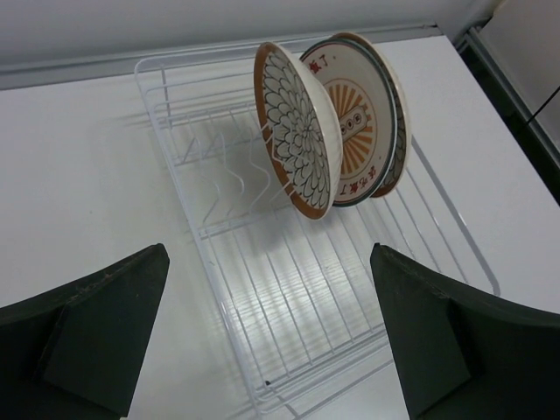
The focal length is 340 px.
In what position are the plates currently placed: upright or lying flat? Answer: Standing upright, on edge
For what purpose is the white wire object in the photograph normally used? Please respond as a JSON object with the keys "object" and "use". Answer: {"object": "dish rack", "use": "holding dishes while they drain and dry"}
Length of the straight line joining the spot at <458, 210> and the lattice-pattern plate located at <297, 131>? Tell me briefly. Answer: Estimated: 32.3 cm.
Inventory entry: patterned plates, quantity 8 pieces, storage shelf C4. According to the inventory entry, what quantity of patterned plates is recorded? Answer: The recorded quantity is 8 pieces.
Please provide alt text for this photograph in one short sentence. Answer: Patterned plates stand in a white wire dish rack on a pale surface, with dark gripper fingers in the foreground.
